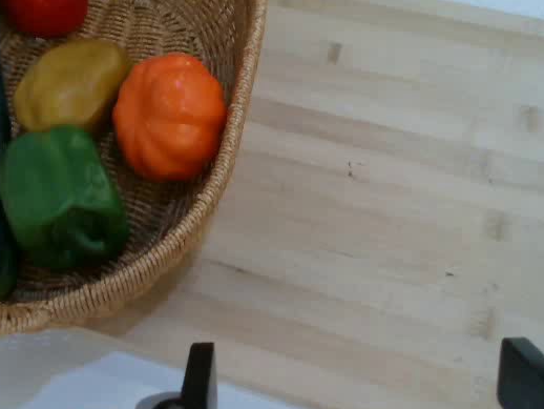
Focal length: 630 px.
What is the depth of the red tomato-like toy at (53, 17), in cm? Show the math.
True size: about 5.7 cm
Opposite edges: (7, 17), (85, 17)
Size in pixels = 85 - 7 = 78 px
Distance from the camera = focal length * true size / size in pixels = 630 * 5.7 / 78 = 46.0 cm
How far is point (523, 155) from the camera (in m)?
0.458
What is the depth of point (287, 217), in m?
0.446
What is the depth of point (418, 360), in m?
0.400
